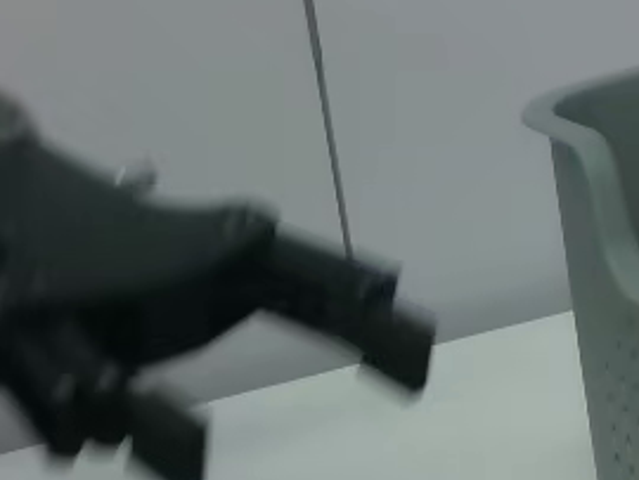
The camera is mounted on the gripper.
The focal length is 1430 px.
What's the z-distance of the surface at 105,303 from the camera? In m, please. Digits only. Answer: 0.372
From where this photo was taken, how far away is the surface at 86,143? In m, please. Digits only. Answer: 0.751
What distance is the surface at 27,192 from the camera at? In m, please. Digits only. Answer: 0.404
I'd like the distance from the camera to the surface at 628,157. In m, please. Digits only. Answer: 0.471
